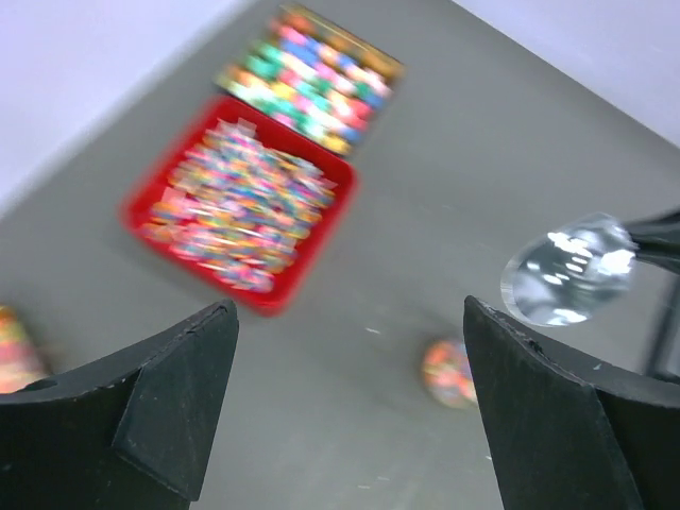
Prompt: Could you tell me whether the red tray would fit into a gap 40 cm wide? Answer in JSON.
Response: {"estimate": true}

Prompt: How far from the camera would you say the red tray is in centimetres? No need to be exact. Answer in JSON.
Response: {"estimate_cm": 48}

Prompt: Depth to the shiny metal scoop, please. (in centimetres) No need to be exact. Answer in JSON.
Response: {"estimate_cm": 28}

